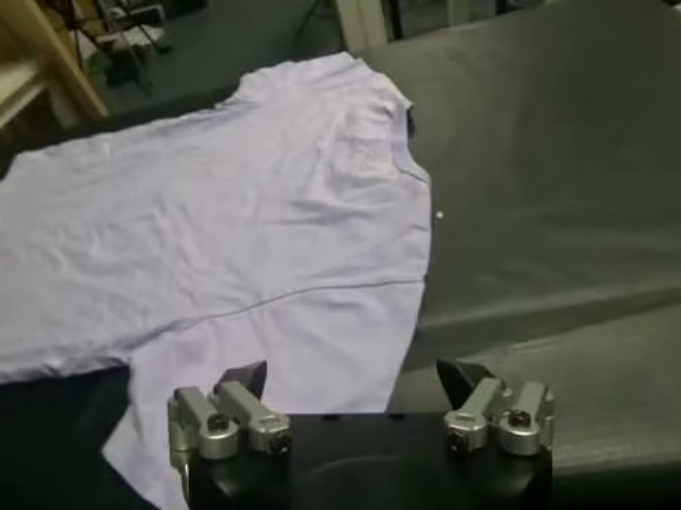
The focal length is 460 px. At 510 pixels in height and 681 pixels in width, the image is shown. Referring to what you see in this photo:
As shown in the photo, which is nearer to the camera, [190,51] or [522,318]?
[522,318]

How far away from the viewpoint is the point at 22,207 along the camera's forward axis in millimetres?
529

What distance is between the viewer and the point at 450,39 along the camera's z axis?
62.2cm

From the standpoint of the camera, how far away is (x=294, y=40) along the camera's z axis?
10.962 feet

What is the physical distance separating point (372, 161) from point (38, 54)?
48.12 inches

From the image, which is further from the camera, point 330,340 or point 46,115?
point 46,115

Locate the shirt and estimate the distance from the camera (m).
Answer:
(192,236), 0.415 m

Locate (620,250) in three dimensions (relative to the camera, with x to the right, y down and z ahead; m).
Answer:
(0.187, -0.003, 0.306)

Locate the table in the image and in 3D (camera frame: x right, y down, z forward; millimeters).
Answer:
(579,166), at (195, -72, 377)

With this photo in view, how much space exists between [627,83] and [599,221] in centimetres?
21.5

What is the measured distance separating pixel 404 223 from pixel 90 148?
1.571ft

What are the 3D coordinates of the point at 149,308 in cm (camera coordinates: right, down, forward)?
(-15.1, 4.2, 35.4)

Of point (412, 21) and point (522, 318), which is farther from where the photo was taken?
point (412, 21)

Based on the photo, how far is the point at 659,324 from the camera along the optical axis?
261 millimetres

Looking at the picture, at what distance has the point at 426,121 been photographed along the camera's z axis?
481 mm

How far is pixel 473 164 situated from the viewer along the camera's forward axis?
411 millimetres

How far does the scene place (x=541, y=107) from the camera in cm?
45.6

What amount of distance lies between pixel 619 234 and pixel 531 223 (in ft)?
0.19

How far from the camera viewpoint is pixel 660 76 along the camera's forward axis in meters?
0.45
